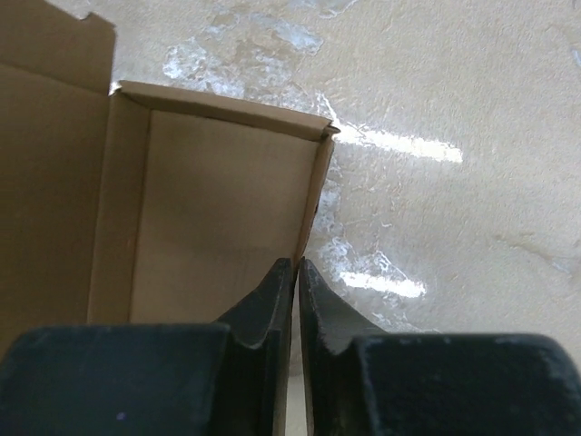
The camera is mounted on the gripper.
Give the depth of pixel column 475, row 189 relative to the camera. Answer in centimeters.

17.1cm.

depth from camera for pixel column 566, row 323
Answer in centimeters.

18.4cm.

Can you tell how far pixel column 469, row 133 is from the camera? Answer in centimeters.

16.6cm.

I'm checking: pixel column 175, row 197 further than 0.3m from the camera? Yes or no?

No.

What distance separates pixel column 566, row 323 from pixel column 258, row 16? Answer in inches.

8.4in.

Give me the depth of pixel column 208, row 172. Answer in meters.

0.155m.

